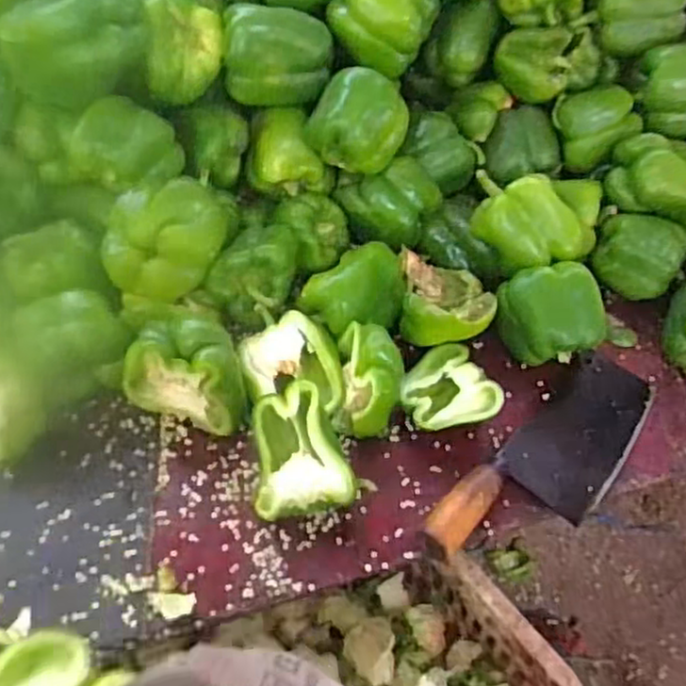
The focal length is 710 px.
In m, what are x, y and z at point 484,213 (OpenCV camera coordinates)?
(0.137, -0.125, 0.679)

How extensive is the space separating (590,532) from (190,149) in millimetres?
681

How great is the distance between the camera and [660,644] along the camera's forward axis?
0.832 metres

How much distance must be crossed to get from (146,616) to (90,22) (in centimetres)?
46.4

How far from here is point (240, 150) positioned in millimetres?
720

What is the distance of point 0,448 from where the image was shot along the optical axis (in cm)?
59.2

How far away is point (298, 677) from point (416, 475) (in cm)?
28.6

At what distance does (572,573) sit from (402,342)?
1.415 feet

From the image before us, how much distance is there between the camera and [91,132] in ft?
2.115

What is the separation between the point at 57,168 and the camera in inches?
26.09

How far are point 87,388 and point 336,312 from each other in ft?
0.721

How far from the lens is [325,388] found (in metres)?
0.622

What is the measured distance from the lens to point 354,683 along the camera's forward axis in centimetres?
59.8

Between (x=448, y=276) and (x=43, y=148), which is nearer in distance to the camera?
(x=43, y=148)

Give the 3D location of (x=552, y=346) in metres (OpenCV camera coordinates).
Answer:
(0.188, 0.003, 0.632)

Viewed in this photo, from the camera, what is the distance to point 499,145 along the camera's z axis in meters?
0.756

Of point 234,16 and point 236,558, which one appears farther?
point 234,16

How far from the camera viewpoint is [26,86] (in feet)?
2.040

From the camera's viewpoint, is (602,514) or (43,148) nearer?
(43,148)

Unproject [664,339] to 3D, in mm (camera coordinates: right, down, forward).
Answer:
(315, -3, 687)

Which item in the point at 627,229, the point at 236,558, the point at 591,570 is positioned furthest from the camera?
the point at 591,570

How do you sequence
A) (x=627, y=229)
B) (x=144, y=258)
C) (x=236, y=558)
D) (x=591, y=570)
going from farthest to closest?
(x=591, y=570)
(x=627, y=229)
(x=144, y=258)
(x=236, y=558)

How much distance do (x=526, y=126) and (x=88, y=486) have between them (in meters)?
0.551
